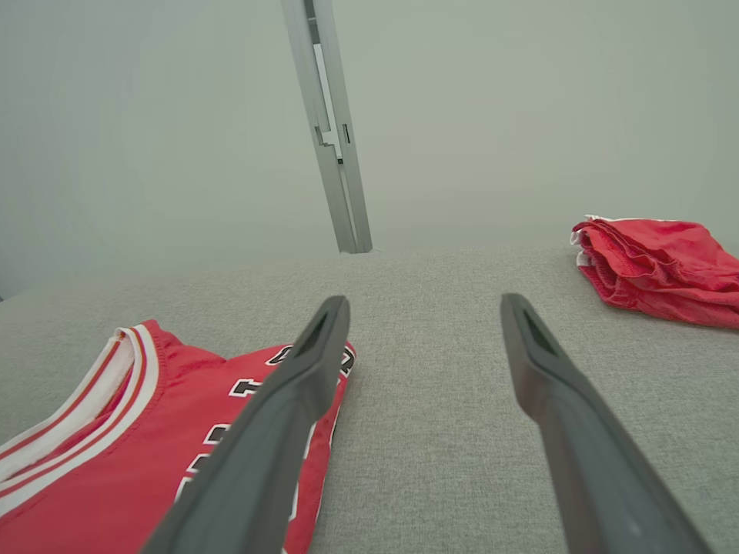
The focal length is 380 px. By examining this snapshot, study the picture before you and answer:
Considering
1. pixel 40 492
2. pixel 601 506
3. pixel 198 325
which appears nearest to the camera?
pixel 601 506

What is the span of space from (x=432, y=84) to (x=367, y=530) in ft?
2.222

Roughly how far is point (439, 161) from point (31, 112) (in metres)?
0.849

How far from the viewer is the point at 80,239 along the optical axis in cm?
96.3

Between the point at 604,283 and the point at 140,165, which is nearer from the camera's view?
the point at 604,283

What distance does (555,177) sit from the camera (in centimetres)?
70.3

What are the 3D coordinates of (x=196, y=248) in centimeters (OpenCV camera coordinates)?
(-39.8, -6.7, 91.8)

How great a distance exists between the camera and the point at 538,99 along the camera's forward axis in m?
0.647

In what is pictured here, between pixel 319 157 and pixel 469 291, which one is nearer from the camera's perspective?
pixel 469 291

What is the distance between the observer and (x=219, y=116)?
762 mm

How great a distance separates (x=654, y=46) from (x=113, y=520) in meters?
0.876

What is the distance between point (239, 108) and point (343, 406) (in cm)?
67.2

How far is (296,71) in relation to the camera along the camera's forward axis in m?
0.698

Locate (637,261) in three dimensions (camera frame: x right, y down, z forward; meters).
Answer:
(0.223, -0.012, 0.295)

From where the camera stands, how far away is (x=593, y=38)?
1.929 feet

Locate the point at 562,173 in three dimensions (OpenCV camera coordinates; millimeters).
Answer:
(371, -200, 698)

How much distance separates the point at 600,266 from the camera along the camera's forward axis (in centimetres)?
33.9

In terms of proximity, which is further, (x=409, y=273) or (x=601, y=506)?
(x=409, y=273)

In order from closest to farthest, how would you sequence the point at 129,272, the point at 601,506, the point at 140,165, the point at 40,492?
the point at 601,506 < the point at 40,492 < the point at 129,272 < the point at 140,165

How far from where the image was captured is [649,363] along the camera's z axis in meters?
0.255

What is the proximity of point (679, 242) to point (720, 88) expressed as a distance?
0.492m

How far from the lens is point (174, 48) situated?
2.344 feet

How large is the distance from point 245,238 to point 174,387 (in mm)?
638
